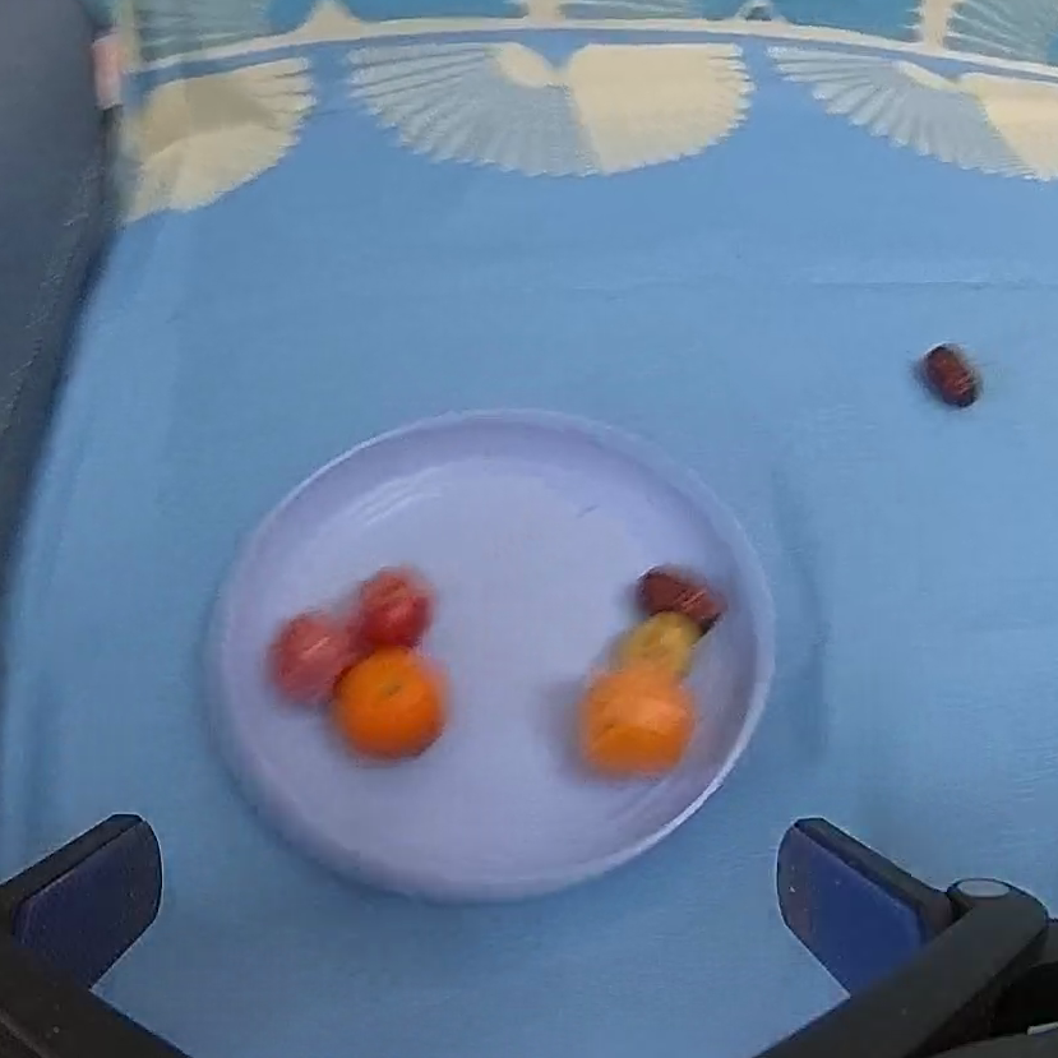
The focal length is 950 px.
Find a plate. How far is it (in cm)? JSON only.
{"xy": [535, 518], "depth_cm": 39.0}
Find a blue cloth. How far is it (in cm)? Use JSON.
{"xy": [1052, 673], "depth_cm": 33.8}
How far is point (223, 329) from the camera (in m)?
0.481
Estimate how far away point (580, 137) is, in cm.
55.7
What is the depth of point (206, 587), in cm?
38.5
